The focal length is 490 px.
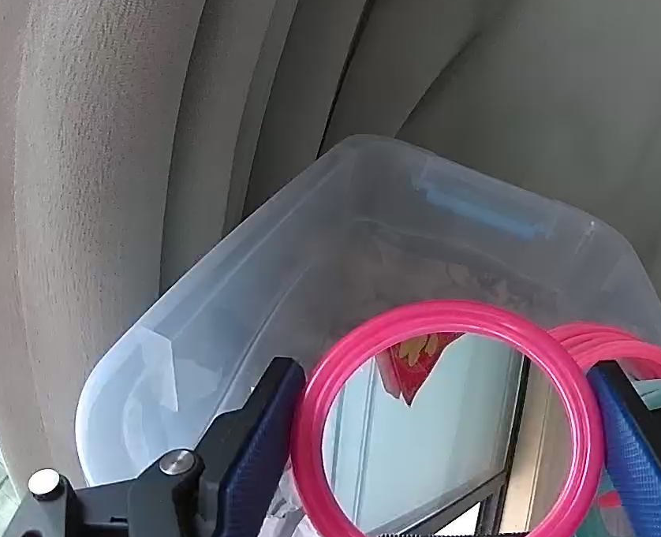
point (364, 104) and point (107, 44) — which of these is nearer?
point (107, 44)

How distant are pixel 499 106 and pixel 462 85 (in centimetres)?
4.1

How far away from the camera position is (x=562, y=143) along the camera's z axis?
0.411 metres

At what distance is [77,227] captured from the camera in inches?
7.11

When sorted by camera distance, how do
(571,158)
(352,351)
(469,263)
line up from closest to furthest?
(352,351), (469,263), (571,158)

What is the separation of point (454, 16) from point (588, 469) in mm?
414

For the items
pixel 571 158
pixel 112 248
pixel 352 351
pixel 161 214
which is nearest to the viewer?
pixel 352 351

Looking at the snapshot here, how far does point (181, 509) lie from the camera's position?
71mm

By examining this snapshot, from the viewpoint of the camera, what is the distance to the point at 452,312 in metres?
0.105

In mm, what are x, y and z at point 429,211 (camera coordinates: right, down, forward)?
(70, -40, 336)

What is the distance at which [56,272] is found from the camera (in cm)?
18.3

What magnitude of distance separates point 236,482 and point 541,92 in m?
0.424

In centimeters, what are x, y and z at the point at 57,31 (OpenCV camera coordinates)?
(-9.9, -7.6, 13.3)

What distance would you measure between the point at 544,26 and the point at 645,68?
10.4 centimetres

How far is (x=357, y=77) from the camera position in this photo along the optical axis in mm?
447

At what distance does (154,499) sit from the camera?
72 mm

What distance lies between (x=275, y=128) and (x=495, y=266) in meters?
0.249

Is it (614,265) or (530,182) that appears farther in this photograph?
(530,182)

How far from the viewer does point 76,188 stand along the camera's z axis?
0.171m

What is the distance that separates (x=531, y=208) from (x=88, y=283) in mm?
277

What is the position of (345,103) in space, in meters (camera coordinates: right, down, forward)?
(0.011, -0.164, 0.466)

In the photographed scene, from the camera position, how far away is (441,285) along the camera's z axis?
36.3 cm

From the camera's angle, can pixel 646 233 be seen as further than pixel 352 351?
Yes
